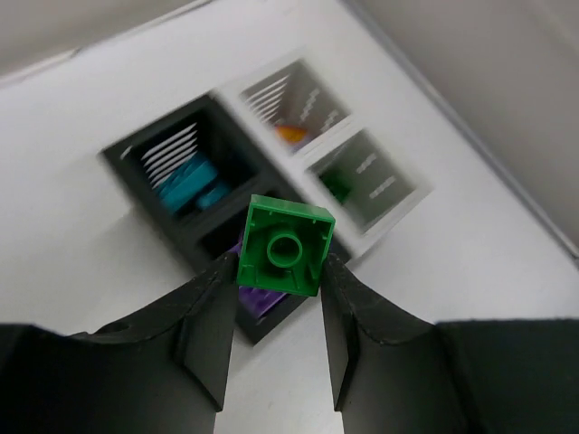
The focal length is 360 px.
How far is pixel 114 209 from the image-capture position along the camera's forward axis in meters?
0.384

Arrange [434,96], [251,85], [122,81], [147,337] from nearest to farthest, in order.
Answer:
[147,337], [251,85], [122,81], [434,96]

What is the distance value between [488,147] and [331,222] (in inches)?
21.08

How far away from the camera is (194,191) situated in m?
0.348

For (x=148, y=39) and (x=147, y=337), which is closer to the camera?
(x=147, y=337)

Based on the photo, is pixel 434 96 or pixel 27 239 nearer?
pixel 27 239

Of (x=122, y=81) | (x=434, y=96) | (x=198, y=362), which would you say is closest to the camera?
(x=198, y=362)

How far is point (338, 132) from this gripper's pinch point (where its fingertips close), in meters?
0.203

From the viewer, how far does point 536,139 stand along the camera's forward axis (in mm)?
507

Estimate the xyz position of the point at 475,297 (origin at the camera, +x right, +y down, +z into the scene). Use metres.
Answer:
(0.235, 0.096, 0.450)

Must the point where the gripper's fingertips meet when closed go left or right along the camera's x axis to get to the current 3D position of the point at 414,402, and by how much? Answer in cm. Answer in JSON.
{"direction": "right", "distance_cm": 2.1}

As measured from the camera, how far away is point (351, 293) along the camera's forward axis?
0.318ft

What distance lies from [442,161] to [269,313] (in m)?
0.368

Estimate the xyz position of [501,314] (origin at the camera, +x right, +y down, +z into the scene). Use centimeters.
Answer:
(27.0, 11.9, 45.1)

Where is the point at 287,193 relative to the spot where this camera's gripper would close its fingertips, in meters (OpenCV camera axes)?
(0.002, -0.039, 0.143)

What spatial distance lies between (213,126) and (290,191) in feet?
0.298

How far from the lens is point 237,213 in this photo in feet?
0.917

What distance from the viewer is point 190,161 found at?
0.356 meters

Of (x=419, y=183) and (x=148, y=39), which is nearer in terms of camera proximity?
(x=419, y=183)

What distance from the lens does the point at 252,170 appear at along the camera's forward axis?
0.992 feet

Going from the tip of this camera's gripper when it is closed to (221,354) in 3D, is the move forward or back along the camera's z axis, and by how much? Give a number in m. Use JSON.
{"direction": "back", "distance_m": 0.042}

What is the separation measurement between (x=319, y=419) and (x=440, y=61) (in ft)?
1.763

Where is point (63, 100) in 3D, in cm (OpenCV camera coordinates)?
(-26.5, -14.1, 40.7)

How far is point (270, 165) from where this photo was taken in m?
0.296

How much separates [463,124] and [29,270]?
611 millimetres

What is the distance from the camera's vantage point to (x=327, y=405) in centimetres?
37.4

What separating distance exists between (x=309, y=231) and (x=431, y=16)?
0.537 m
